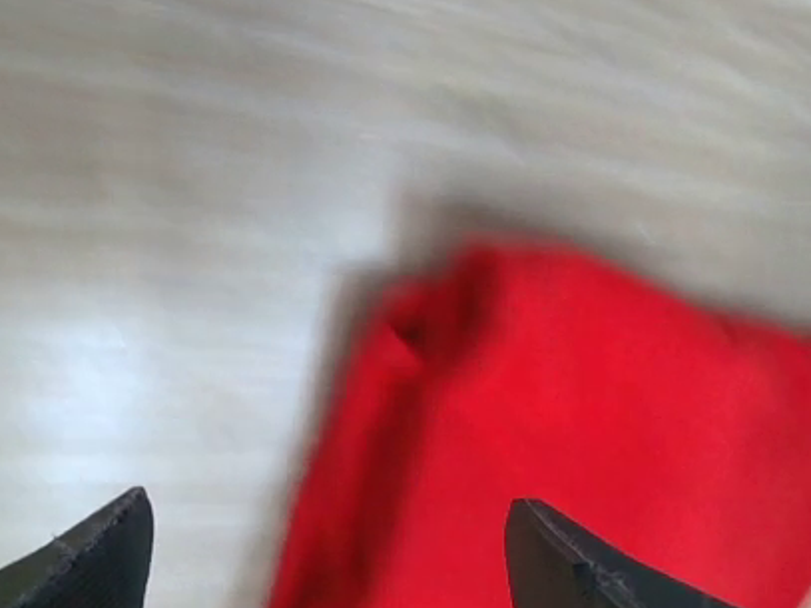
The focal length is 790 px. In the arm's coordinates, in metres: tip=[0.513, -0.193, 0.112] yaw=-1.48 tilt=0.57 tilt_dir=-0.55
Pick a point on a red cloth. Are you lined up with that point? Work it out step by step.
Red cloth: pixel (720, 443)
Spot straight below the gripper: (228, 351)
Gap right in the image ≈ 0.168 m
Gap up in the image ≈ -0.048 m
Image right, in the arm's axes = (cos(yaw), sin(yaw)) = (cos(-1.48), sin(-1.48)) = (0.091, -0.996)
Image up, in the arm's axes = (-sin(yaw), cos(yaw)) = (0.996, 0.091)
Move = gap right * image right + gap up * image up = 0.168 * (0.091, -0.996) + (-0.048) * (0.996, 0.091) = (-0.033, -0.172) m
Goal = tip + move = (0.513, -0.193) + (-0.033, -0.172) = (0.480, -0.365) m
Length of the move = sqrt((-0.033)^2 + (-0.172)^2) = 0.175 m
Lined up (within 0.02 m)? 0.175 >= 0.02, so no
